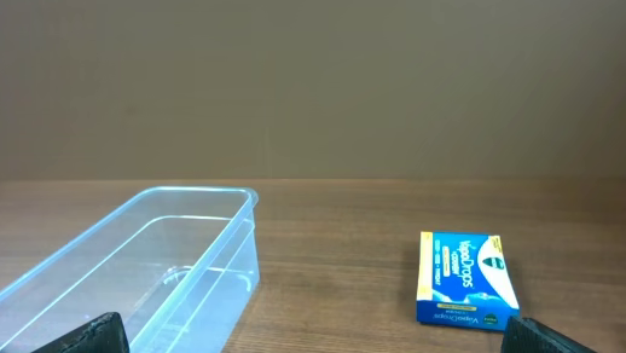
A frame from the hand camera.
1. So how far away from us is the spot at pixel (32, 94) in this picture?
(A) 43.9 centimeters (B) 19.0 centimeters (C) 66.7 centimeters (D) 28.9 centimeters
C
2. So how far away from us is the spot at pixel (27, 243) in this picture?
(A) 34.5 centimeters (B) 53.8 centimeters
B
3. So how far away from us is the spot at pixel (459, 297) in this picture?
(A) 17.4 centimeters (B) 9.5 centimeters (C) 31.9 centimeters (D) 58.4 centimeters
C
